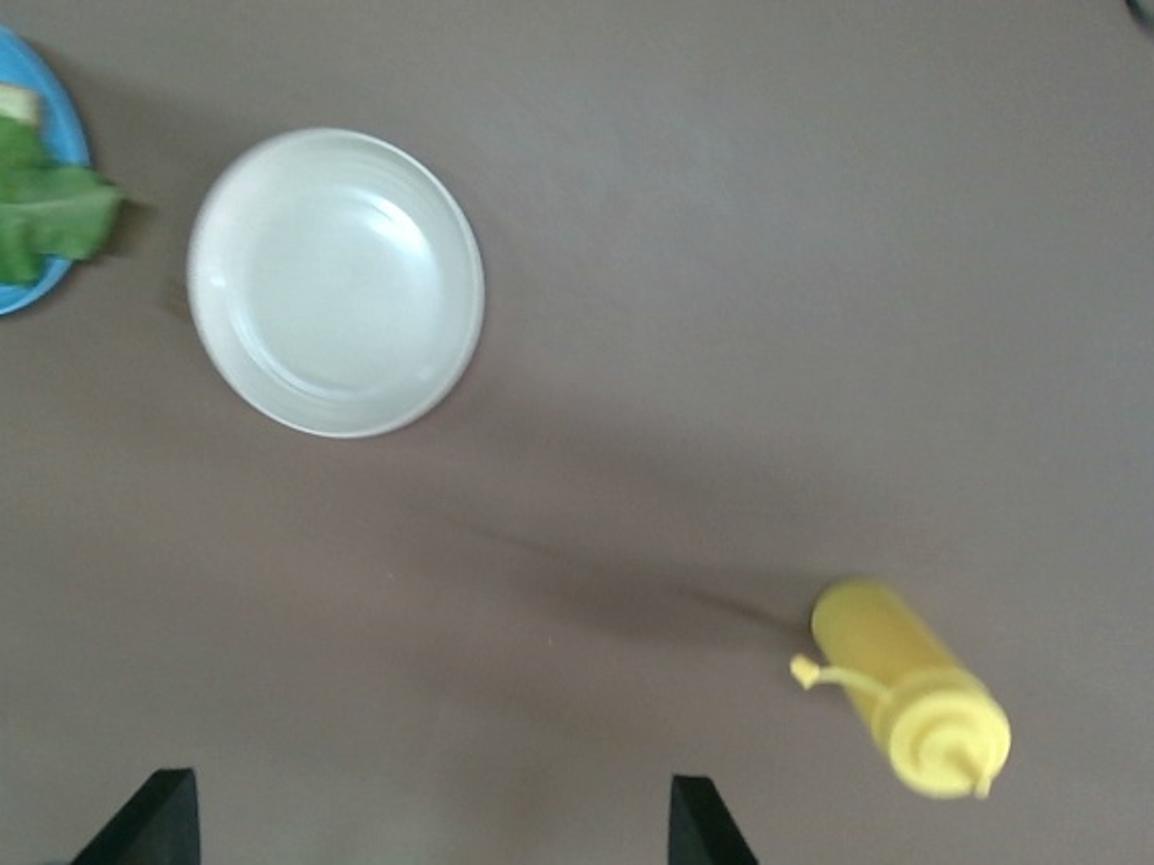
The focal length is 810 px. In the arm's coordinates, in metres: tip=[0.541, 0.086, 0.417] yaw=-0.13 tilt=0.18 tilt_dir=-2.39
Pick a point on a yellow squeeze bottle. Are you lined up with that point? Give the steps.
Yellow squeeze bottle: at (938, 726)
Going straight down, the gripper lands at: (541, 436)
Offset right in the image ≈ 0.217 m
Offset up in the image ≈ -0.121 m
Image right, in the arm's axes = (cos(yaw), sin(yaw)) = (cos(-0.13), sin(-0.13)) = (0.992, -0.130)
Image up, in the arm's axes = (-sin(yaw), cos(yaw)) = (0.130, 0.992)
Move = offset right · image right + offset up · image up = 0.217 · (0.992, -0.130) + (-0.121) · (0.130, 0.992) = (0.200, -0.148) m
Target = tip + move = (0.541, 0.086) + (0.200, -0.148) = (0.741, -0.062) m
Length of the move = √(0.200² + (-0.148)²) = 0.249 m
Lined up (within 0.02 m)? 0.249 ≥ 0.02, so no
